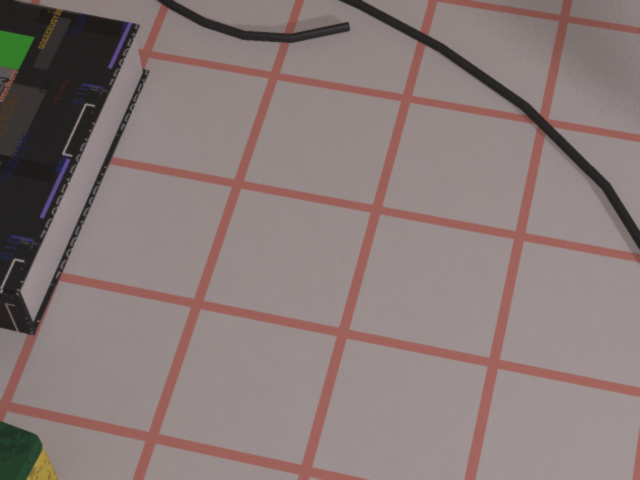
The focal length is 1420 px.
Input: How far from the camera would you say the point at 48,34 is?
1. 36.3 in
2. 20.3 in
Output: 2
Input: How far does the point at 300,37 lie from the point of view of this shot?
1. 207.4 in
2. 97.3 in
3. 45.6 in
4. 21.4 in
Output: 4
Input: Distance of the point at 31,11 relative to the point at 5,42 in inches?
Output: 0.7 in
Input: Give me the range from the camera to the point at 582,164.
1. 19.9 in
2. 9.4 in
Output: 1
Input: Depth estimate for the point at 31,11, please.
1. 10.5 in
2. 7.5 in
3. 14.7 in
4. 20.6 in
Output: 4
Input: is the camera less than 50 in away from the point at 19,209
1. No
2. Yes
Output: 2
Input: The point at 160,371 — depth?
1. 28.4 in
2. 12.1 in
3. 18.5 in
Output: 3
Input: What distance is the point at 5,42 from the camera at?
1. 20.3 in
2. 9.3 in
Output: 1
